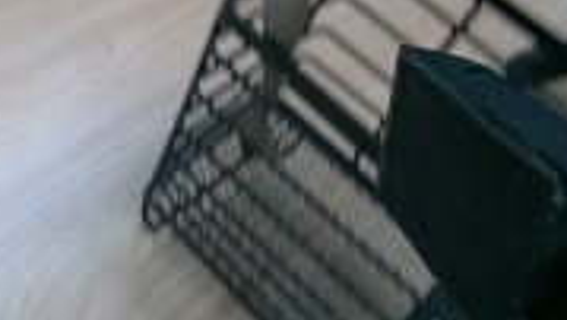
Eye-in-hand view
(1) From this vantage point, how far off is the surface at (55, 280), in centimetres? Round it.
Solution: approximately 25 centimetres
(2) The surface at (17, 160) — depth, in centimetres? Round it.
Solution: approximately 27 centimetres
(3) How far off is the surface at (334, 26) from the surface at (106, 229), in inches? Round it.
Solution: approximately 7 inches
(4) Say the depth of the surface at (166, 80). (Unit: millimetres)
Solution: approximately 327 millimetres
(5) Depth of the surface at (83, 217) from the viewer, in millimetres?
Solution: approximately 271 millimetres
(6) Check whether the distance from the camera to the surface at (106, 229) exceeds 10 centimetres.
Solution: yes
